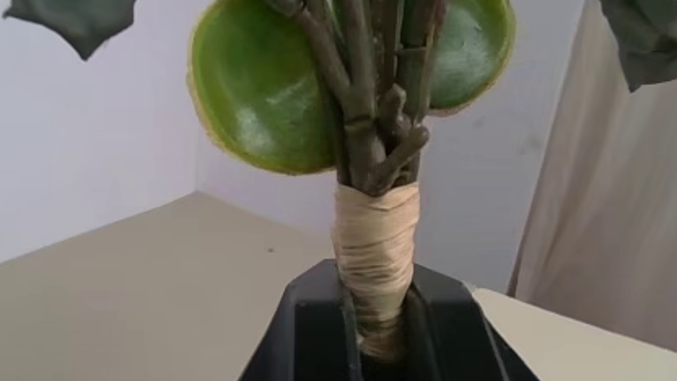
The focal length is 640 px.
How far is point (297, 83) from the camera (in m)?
0.081
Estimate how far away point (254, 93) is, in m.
0.081
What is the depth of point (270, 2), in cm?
8.0
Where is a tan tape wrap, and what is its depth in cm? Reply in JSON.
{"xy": [373, 233], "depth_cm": 8.2}
